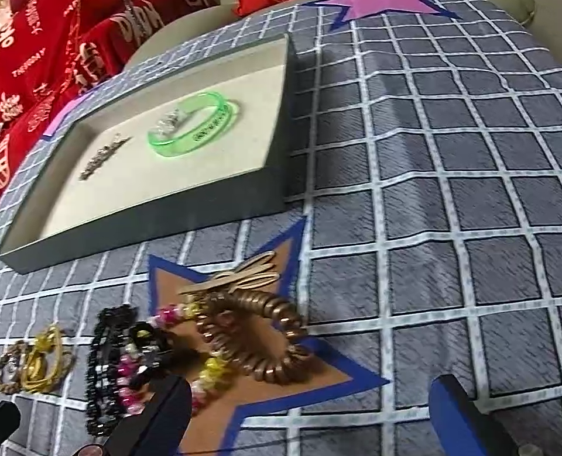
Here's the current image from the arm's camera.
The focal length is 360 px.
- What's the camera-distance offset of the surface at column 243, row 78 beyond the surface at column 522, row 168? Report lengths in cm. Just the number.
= 17.0
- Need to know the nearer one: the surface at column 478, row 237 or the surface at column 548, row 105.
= surface at column 478, row 237
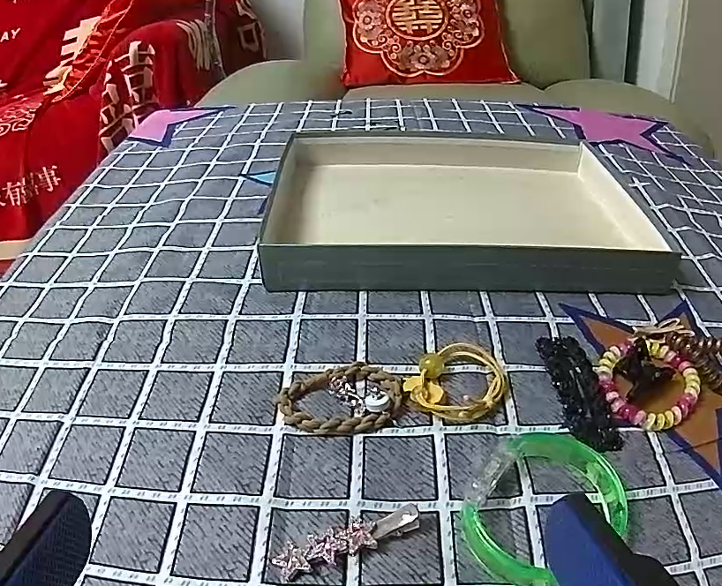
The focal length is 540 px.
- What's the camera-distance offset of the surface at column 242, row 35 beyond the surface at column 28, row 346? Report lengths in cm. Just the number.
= 127.9
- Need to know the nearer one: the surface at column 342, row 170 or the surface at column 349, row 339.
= surface at column 349, row 339
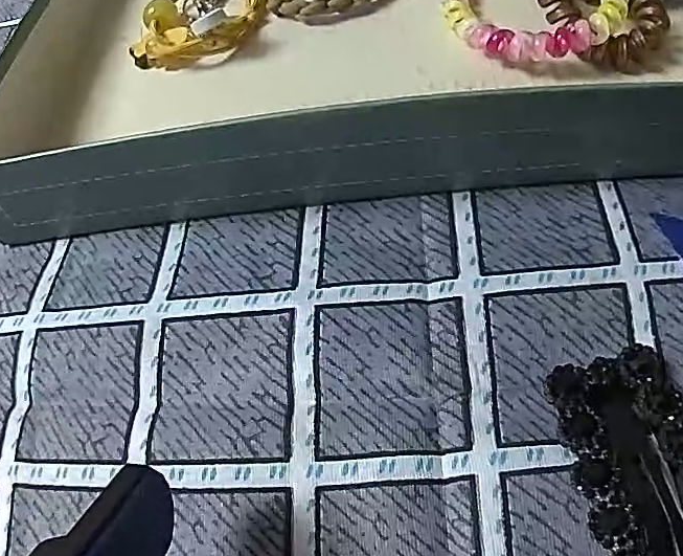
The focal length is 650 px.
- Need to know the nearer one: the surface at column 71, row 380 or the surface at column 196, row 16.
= surface at column 71, row 380
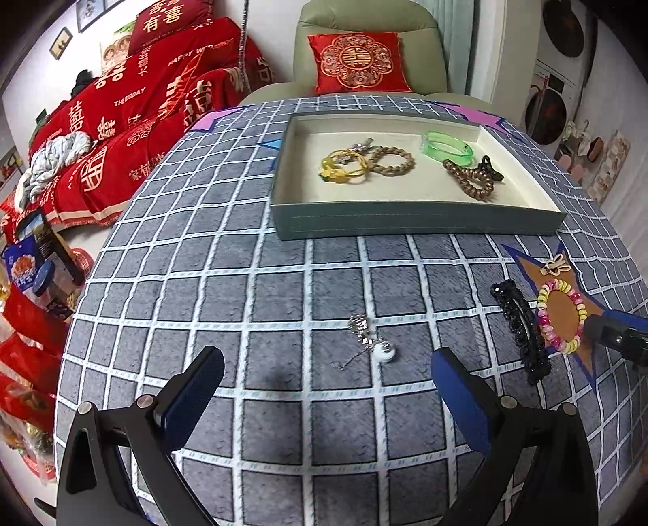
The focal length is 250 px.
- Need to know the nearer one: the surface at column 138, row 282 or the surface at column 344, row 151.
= surface at column 138, row 282
